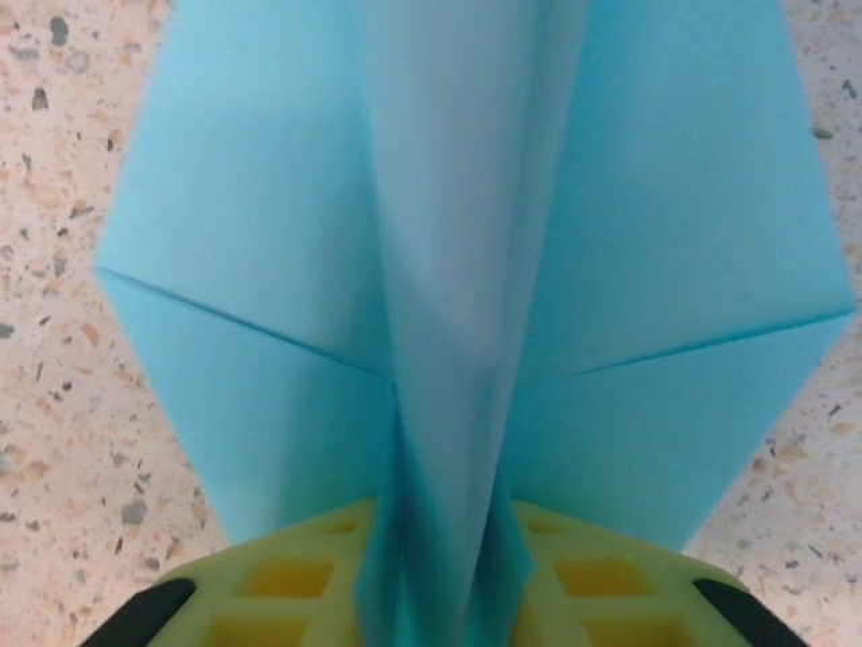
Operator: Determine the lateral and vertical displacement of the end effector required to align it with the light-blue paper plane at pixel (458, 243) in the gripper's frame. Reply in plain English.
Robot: To point right at the light-blue paper plane at pixel (458, 243), I need to shift 0.3 cm right and 4.8 cm up.
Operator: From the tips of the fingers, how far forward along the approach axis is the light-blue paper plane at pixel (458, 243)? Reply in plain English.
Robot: Along where the gripper points, the separation between its tips and the light-blue paper plane at pixel (458, 243) is 1.1 cm.
